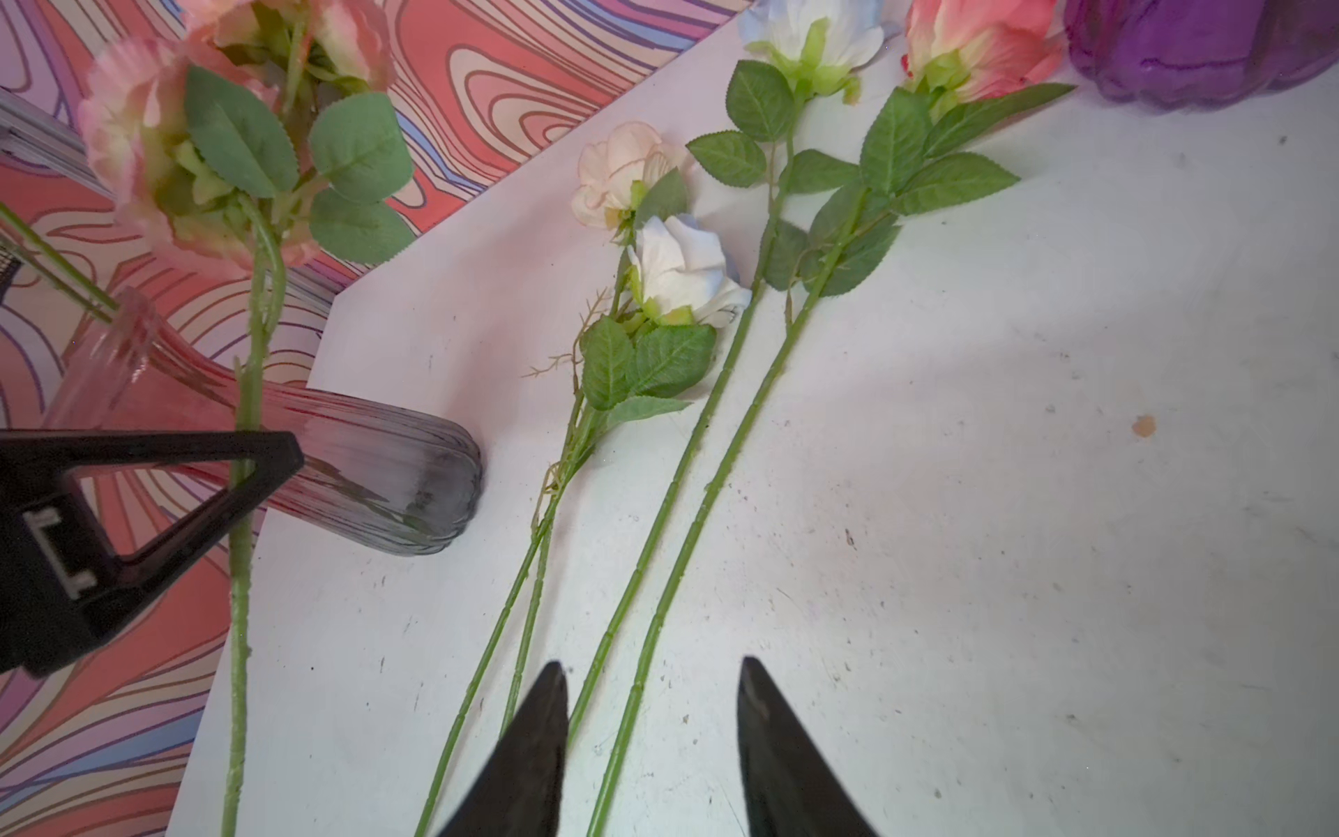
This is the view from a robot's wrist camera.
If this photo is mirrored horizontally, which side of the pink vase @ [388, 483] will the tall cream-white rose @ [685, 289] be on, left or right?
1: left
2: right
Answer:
1
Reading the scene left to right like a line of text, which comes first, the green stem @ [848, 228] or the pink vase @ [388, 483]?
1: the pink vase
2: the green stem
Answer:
1
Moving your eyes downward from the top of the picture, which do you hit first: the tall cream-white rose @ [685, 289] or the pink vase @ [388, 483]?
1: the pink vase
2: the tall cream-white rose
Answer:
2
